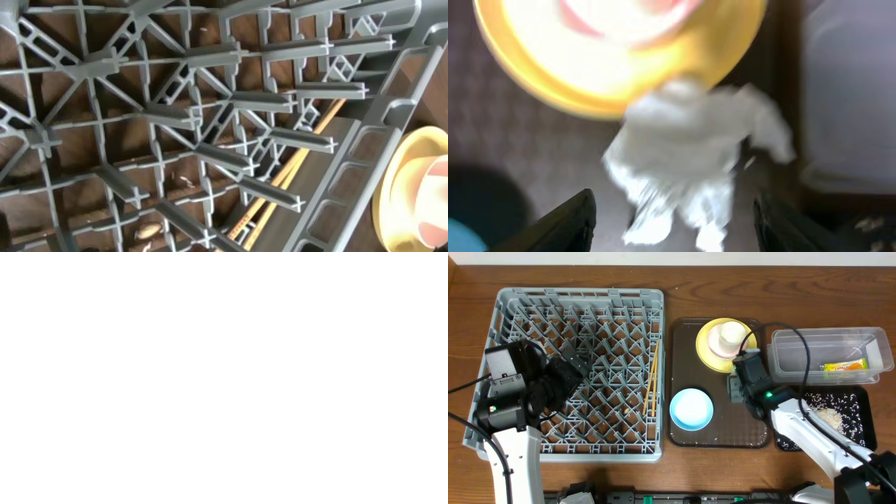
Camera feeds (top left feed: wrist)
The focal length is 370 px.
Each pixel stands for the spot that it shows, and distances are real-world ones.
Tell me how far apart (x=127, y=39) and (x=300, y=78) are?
16.4cm

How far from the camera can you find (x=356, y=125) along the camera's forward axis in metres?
0.34

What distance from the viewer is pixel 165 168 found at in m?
0.31

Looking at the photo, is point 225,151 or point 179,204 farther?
point 179,204

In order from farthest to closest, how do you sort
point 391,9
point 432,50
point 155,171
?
1. point 391,9
2. point 432,50
3. point 155,171

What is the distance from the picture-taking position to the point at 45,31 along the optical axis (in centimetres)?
25.7

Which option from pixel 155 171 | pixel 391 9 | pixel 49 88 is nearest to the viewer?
pixel 49 88

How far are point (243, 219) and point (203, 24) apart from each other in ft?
0.56

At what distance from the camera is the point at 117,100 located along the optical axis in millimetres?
282

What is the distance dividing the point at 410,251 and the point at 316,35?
30.4cm

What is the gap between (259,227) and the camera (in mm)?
337

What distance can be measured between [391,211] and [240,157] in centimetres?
26.5

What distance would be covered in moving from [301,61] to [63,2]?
0.669 ft

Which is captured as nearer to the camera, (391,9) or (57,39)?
(57,39)

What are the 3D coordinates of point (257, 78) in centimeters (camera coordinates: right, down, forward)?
(3.1, -4.4, 33.9)

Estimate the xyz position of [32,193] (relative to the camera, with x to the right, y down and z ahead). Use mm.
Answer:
(-124, 44, 256)

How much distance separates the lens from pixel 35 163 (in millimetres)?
262

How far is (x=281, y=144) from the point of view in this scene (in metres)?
0.33

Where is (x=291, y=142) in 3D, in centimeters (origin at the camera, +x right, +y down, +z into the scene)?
(5.8, 1.5, 31.3)

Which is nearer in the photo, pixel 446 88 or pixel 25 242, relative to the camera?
pixel 25 242

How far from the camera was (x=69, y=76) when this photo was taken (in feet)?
0.87

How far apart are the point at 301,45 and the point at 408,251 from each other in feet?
1.08

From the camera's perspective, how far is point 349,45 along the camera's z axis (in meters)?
0.34
